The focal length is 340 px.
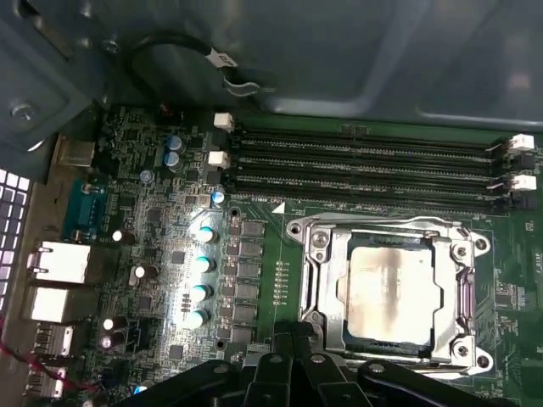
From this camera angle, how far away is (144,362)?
6.58 inches

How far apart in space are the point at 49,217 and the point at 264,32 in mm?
129

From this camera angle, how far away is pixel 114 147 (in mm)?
189

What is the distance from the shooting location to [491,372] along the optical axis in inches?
6.34

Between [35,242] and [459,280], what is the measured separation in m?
0.201

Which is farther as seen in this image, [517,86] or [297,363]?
[517,86]

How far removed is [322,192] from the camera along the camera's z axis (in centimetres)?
17.9

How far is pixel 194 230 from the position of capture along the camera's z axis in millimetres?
179

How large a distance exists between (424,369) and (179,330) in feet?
0.395

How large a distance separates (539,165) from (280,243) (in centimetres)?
14.6

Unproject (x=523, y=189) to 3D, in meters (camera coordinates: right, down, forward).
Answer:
(0.122, -0.009, 0.160)

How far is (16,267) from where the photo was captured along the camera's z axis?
142 mm

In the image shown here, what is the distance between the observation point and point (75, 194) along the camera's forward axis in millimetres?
173

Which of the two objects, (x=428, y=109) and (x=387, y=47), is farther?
(x=428, y=109)

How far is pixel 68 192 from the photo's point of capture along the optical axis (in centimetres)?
16.9

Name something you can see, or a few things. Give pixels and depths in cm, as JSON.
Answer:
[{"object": "green motherboard", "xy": [152, 220], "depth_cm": 18.0}, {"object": "metal-framed socket", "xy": [317, 281], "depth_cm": 16.7}]

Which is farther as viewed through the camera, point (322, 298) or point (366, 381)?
point (322, 298)

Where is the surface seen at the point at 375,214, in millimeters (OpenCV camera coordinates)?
(55, 3, 175)
